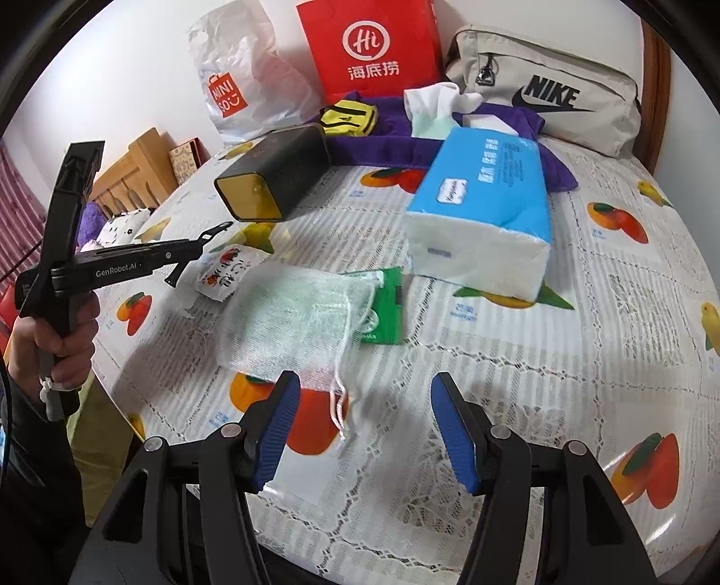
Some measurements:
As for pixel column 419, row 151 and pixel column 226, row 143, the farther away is pixel column 226, row 143.
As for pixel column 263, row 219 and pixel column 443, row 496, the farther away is pixel column 263, row 219.
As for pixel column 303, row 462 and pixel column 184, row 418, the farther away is pixel column 184, row 418.
